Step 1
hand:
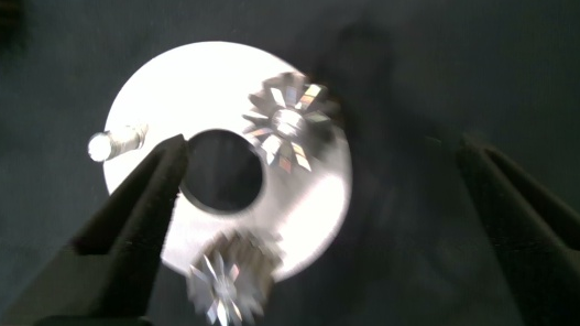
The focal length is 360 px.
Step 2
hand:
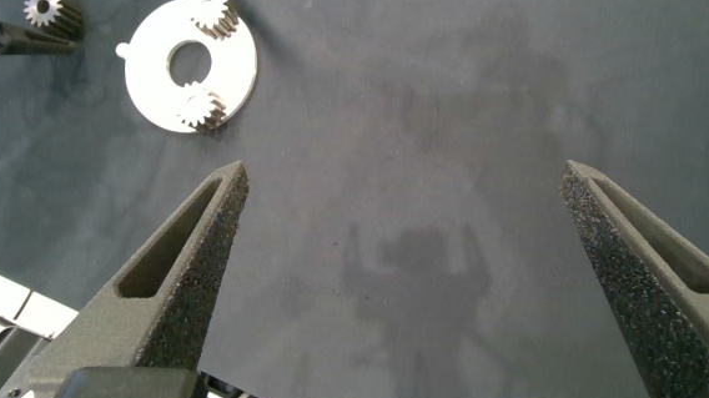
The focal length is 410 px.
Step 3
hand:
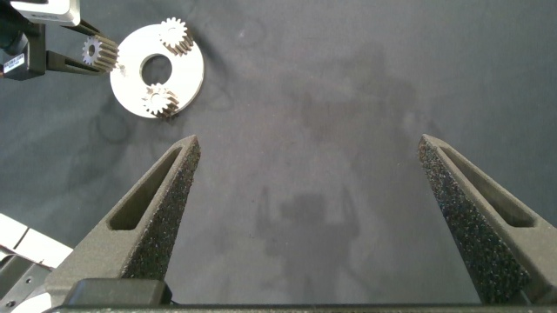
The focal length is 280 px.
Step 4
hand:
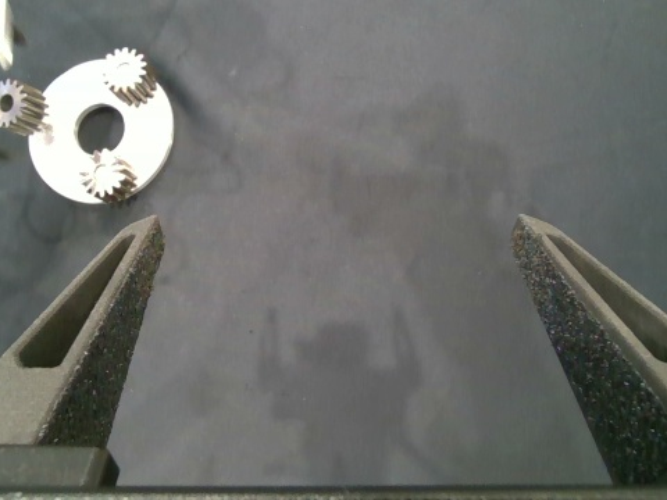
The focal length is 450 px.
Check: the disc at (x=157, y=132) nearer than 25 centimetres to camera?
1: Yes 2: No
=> 2
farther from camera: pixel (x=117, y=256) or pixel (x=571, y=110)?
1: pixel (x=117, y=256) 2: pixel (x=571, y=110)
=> 2
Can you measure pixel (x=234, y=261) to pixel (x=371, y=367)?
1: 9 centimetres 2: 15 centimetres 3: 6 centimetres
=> 2
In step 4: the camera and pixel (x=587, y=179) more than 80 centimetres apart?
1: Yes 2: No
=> 2
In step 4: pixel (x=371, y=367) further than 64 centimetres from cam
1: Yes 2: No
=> 2
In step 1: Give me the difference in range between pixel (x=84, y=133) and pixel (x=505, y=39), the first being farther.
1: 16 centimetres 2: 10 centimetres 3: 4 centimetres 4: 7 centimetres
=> 3
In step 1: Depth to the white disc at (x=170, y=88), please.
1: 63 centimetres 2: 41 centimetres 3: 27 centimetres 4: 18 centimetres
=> 4
